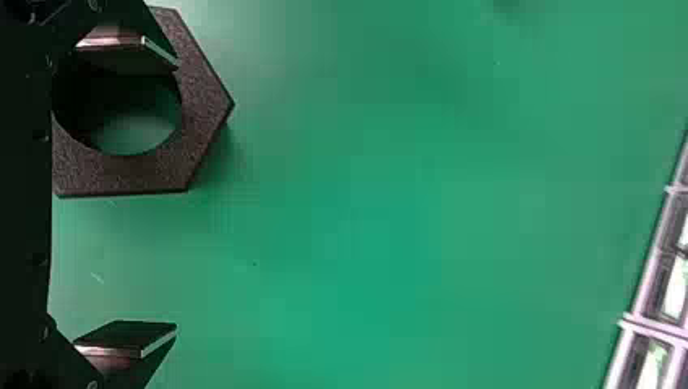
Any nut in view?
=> yes
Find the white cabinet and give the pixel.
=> not in the image
